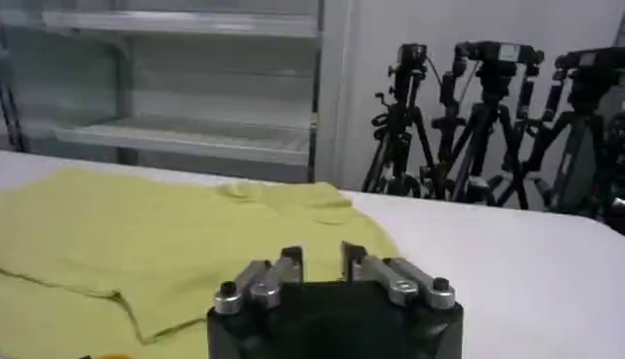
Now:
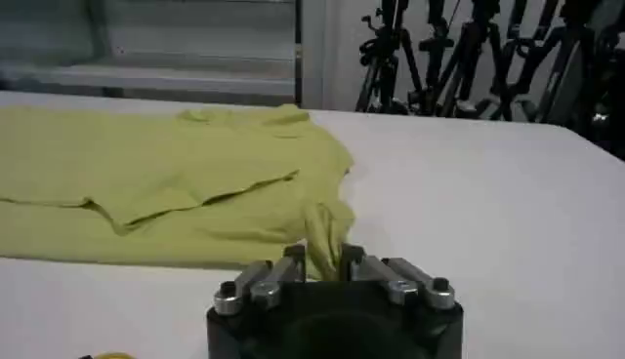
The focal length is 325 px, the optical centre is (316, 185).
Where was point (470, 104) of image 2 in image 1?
[482, 180]
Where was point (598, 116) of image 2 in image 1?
[618, 200]
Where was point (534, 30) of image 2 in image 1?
[542, 112]
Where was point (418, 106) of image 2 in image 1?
[430, 181]
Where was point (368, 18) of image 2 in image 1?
[381, 94]
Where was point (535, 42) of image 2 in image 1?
[544, 123]
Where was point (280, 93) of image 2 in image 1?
[294, 162]
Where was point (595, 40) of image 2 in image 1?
[605, 126]
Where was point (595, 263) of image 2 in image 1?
out of view
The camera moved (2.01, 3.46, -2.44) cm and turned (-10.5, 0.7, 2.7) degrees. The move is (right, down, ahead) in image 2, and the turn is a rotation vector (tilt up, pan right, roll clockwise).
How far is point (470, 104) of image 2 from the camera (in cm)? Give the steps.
In image 1: (482, 180)
Lens distortion: small
With the camera's turn undone = (482, 180) rotated by (10.5, -0.7, -2.7) degrees = (479, 112)
Parallax in x = 479 - 470 = 9 px, too small to triangulate
Depth by eye ≈ 109.1 cm
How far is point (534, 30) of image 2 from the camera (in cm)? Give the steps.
In image 1: (542, 112)
Lens distortion: small
With the camera's turn undone = (542, 112) rotated by (10.5, -0.7, -2.7) degrees = (545, 36)
Parallax in x = 545 - 534 = 11 px
Pixels from centre = 545 - 316 = 229 px
Depth = (focal length · move right - pixels from centre · move ahead) / parallax = (325 · 2.01 - 229 · (-2.44)) / 11 = (653.25 - (-558.76)) / 11 = 1212.01 / 11 = 110.2 cm
